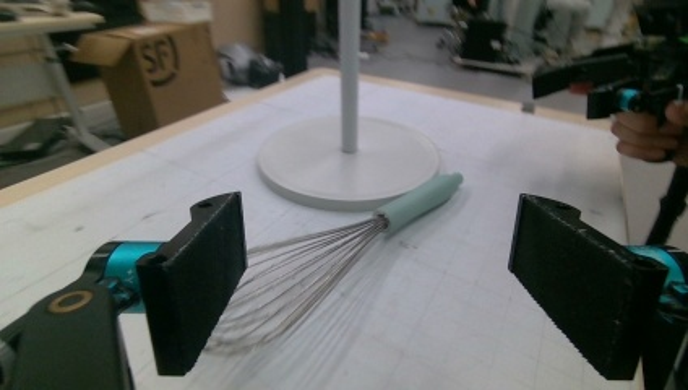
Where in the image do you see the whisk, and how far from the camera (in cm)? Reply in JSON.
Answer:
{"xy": [325, 251], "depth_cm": 29.1}

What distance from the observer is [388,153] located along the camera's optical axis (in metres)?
0.410

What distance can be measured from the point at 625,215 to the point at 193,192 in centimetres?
43.0

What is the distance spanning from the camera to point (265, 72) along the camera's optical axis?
236.6 cm

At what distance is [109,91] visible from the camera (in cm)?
169.9

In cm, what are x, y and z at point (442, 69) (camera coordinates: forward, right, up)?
(309.2, 86.2, 110.8)

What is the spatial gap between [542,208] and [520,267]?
0.073 feet

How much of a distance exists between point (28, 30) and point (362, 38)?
3221 mm

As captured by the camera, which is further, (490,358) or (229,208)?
(490,358)

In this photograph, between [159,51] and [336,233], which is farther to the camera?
[159,51]

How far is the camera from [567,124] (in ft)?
1.720

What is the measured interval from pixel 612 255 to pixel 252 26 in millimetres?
3472

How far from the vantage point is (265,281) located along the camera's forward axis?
26.4 cm

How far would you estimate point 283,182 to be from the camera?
353 mm

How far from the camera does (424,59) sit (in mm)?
3358

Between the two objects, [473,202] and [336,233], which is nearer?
[336,233]

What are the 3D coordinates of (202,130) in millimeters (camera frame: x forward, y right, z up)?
(480, -194, 88)

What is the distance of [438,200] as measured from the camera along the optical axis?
0.331m
